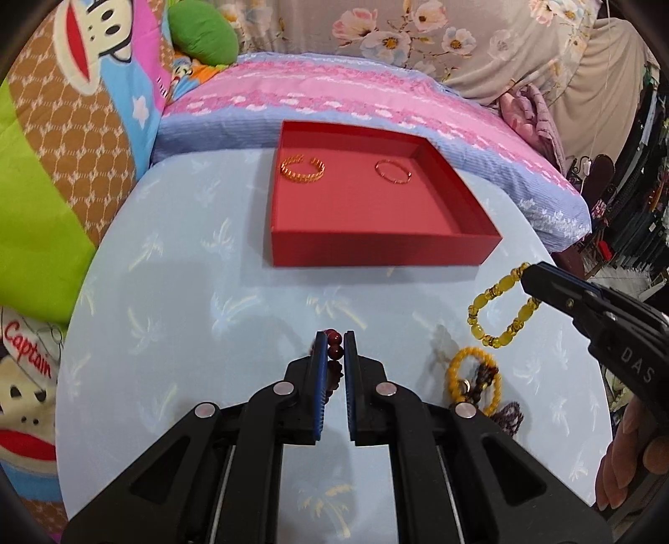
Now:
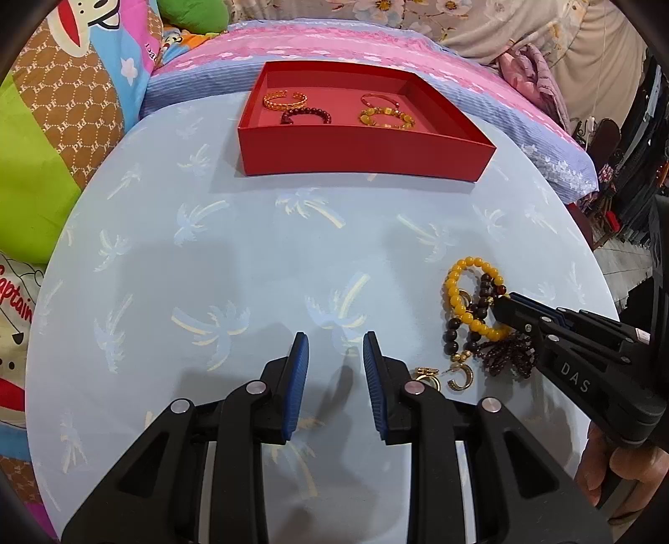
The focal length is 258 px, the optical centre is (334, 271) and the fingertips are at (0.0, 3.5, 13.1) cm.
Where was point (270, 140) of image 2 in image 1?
[301, 241]
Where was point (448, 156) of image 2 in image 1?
[459, 249]
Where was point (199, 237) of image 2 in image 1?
[235, 332]
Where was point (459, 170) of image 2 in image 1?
[467, 257]
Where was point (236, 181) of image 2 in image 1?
[265, 272]
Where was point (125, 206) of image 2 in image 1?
[151, 283]
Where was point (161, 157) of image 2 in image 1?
[181, 227]
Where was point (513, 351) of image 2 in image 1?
[500, 422]
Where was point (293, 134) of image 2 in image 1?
[323, 238]
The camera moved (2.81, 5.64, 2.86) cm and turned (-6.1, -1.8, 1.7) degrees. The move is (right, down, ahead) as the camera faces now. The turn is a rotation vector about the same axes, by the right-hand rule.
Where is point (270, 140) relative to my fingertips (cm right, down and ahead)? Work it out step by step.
In image 1: (301, 241)
Lens distortion: too large to triangulate
Estimated depth ≈ 17.8 cm
Right of the camera ≈ -5.0 cm
Down from the camera ≈ -10.2 cm
From the fingertips = (right, down, depth) − fingertips = (-5.0, -10.2, 17.8) − (0.0, 3.5, 13.1) = (-5.0, -13.7, 4.7) cm
Would closing now pinch that exact spot? no
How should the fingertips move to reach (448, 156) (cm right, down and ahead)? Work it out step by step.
In image 1: (459, 249)
Lens distortion: too large to triangulate
Estimated depth ≈ 20.8 cm
Right of the camera ≈ 10.7 cm
Down from the camera ≈ -10.9 cm
From the fingertips = (right, down, depth) − fingertips = (10.7, -10.9, 20.8) − (0.0, 3.5, 13.1) = (10.7, -14.4, 7.7) cm
Would closing now pinch that exact spot? no
